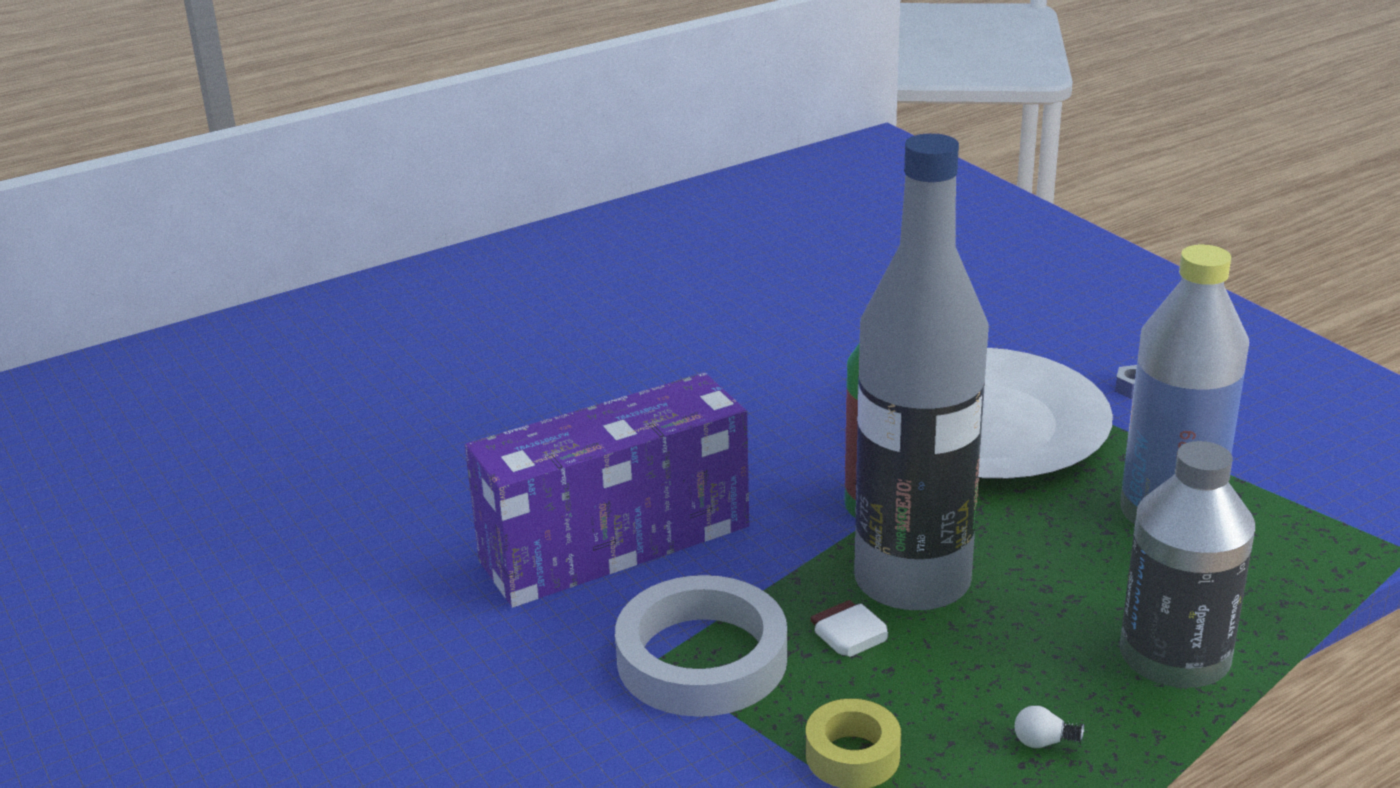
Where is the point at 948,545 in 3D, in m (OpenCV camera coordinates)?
(0.154, 0.094, 1.033)

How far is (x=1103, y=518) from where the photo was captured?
3.718 feet

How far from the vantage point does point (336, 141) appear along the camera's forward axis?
142.6cm

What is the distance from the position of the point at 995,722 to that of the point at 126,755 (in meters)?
0.503

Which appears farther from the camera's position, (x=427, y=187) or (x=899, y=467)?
(x=427, y=187)

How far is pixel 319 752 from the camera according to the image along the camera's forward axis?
960mm

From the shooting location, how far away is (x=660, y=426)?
3.524 ft

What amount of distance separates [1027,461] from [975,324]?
0.776 feet

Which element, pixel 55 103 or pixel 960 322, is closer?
pixel 960 322

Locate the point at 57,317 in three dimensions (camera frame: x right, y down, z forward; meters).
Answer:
(-0.525, -0.063, 1.360)

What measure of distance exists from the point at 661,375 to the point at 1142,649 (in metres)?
0.472

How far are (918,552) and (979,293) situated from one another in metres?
0.442

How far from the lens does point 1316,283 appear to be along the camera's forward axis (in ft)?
9.791

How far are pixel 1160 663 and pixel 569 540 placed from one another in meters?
0.371

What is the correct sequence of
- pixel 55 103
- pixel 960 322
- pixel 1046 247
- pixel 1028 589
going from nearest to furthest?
pixel 960 322
pixel 1028 589
pixel 1046 247
pixel 55 103

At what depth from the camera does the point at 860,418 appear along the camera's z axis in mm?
1016

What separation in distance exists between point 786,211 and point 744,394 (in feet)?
1.102

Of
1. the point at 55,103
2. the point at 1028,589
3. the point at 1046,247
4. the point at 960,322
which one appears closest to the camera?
the point at 960,322

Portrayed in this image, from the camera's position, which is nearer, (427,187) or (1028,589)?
(1028,589)

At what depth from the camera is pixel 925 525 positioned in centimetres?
102.0

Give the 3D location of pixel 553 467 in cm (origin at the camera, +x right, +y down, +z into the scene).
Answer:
(-9.1, 4.6, 103.7)

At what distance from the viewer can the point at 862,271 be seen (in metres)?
1.461

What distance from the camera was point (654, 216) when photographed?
157.1 cm
